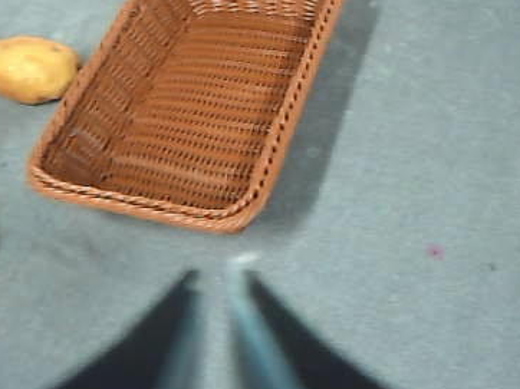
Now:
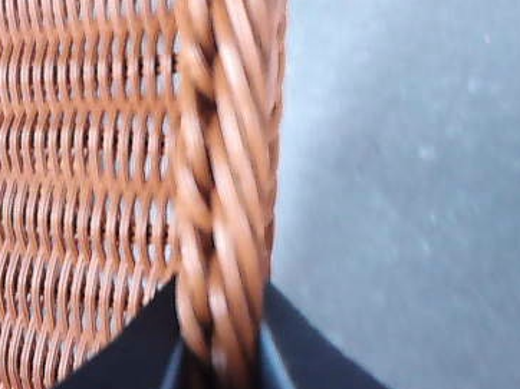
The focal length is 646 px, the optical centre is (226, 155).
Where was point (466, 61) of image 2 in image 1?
out of view
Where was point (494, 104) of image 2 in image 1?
out of view
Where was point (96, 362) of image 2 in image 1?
on the gripper
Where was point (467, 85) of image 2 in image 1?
out of view
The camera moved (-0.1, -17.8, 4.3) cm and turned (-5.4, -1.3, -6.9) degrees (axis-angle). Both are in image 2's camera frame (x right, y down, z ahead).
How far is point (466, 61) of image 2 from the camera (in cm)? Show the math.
In image 1: out of view, so can't triangulate
Depth ≈ 58.4 cm
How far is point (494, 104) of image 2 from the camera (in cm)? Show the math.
In image 1: out of view, so can't triangulate
Depth ≈ 55.5 cm
